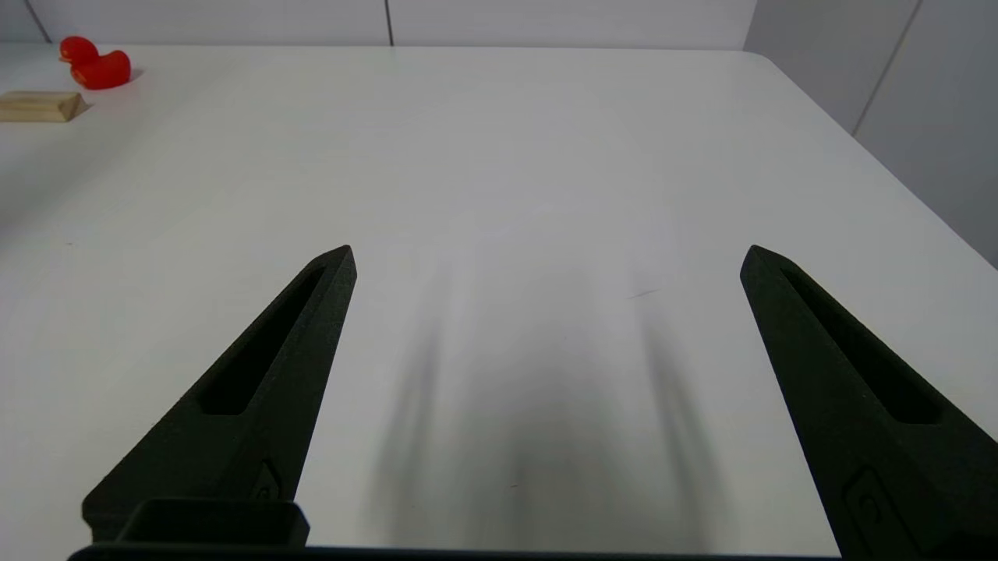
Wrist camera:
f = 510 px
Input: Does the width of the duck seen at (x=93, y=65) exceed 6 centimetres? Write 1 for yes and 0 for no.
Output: 0
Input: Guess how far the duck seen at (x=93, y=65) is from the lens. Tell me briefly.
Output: Depth: 44.5 centimetres.
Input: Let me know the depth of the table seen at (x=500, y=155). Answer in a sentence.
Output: The camera is 38.9 centimetres from the table seen at (x=500, y=155).
